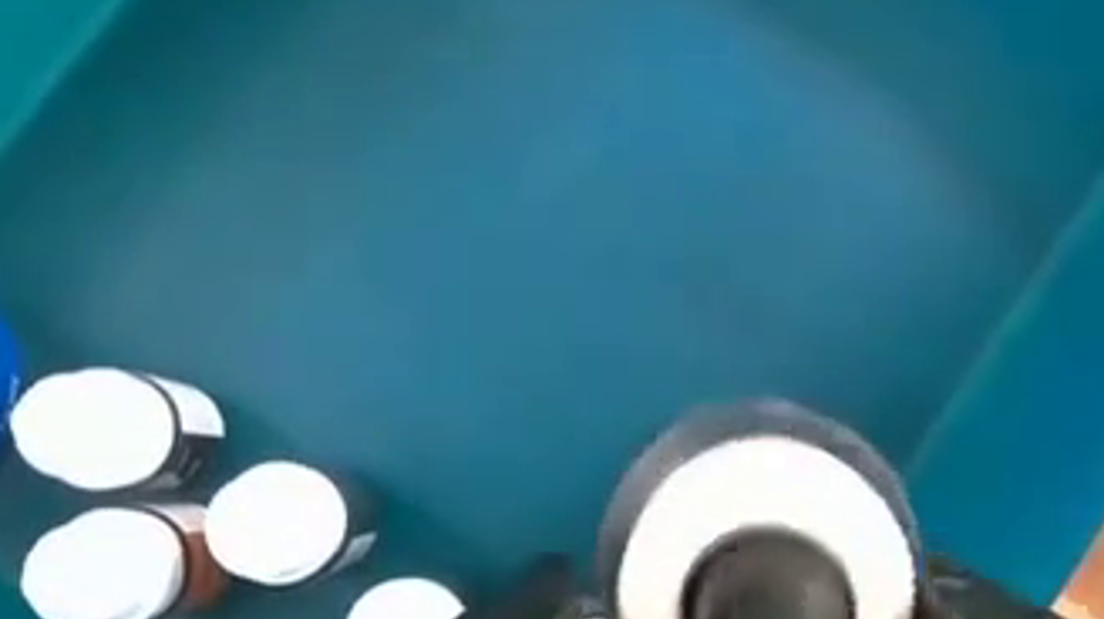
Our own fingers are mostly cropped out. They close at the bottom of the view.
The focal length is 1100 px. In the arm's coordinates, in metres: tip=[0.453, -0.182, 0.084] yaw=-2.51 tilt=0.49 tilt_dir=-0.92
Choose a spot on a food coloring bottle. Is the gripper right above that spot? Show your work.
Food coloring bottle: at (755, 597)
Going straight down, the gripper lands at: (749, 594)
Error right in the image ~ -0.001 m
Error up in the image ~ 0.000 m
Image right, in the arm's axes = (cos(yaw), sin(yaw)) = (cos(-2.51), sin(-2.51)) = (-0.807, -0.590)
Image up, in the arm's axes = (-sin(yaw), cos(yaw)) = (0.590, -0.807)
Move = error right * image right + error up * image up = -0.001 * (-0.807, -0.590) + 0.000 * (0.590, -0.807) = (0.001, 0.001) m
New position = tip + move = (0.453, -0.182) + (0.001, 0.001) = (0.454, -0.181) m
Length of the move = sqrt(0.001**2 + 0.001**2) = 0.001 m
Lined up (within 0.02 m)? 0.001 < 0.02, so yes
